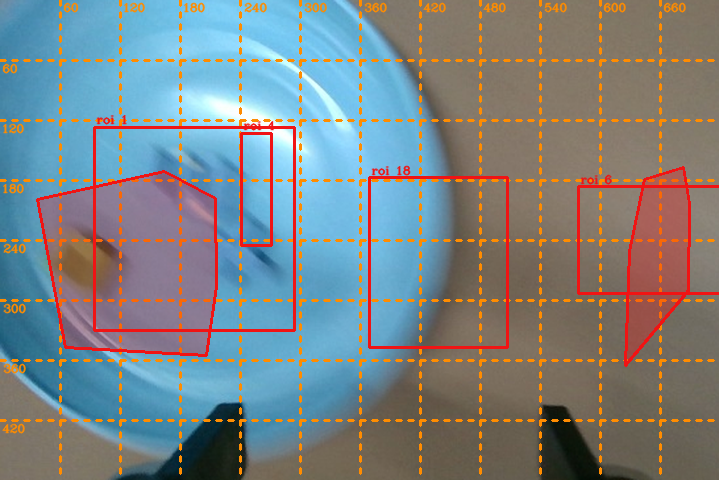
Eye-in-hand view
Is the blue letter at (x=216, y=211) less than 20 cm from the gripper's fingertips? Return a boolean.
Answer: true
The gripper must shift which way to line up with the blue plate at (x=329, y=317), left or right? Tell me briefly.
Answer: Going by the photo, left.
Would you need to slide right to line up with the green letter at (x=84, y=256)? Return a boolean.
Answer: false
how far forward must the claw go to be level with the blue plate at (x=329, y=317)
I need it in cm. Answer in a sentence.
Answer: I'd say 5.0 cm.
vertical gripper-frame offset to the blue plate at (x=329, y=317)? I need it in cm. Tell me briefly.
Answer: Roughly 2.7 cm up.
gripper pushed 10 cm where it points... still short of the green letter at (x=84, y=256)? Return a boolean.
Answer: false
